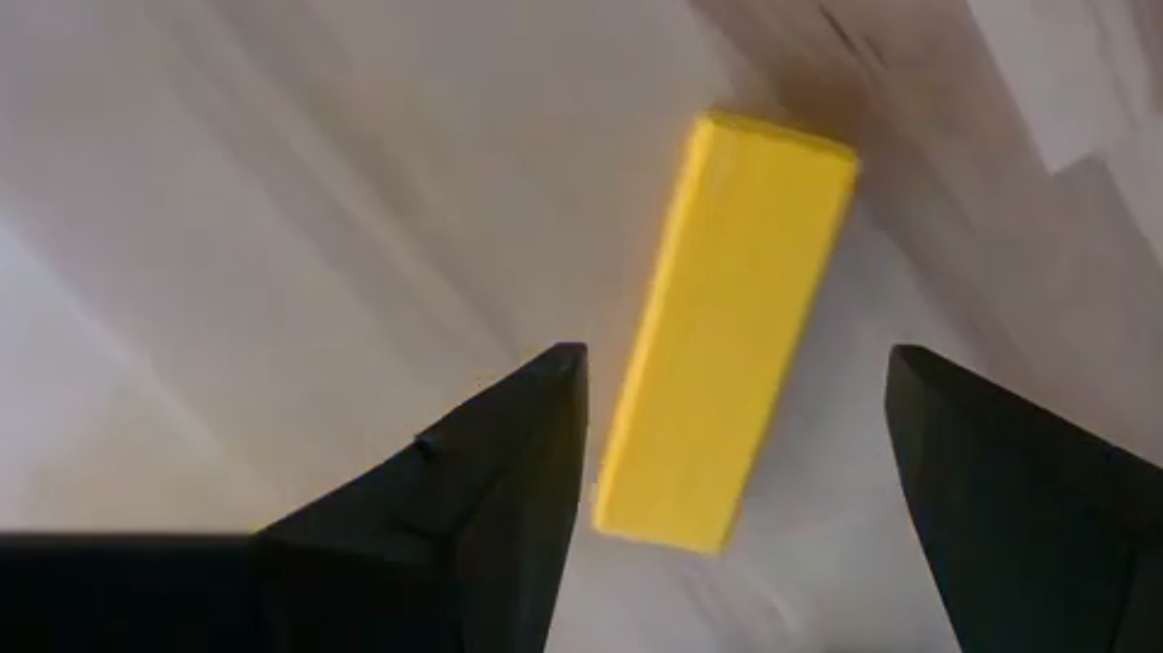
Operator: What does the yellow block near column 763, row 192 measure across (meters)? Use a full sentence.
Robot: Width-wise, the yellow block near column 763, row 192 comes in at 0.029 m.
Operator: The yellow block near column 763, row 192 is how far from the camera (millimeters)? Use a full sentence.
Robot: The distance from the camera to the yellow block near column 763, row 192 is 138 mm.
